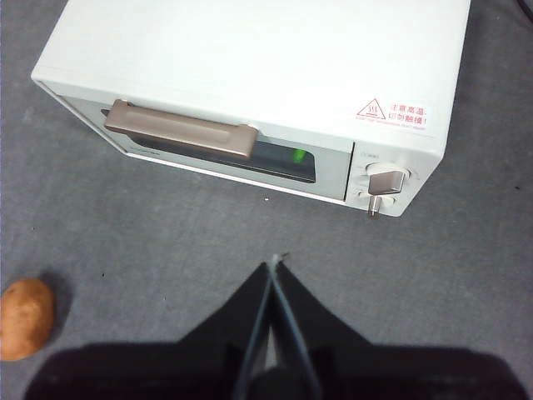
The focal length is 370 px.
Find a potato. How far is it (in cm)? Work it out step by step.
Pixel: (27, 310)
Edges: (27, 278), (27, 356)
Apparent size = 356 - 278 = 78 px
True size ~ 8.7 cm
Depth = focal length * true size / apparent size = 370 * 8.7 / 78 = 41.3 cm
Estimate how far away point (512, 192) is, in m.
0.449
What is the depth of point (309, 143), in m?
0.304
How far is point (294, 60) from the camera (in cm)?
29.9
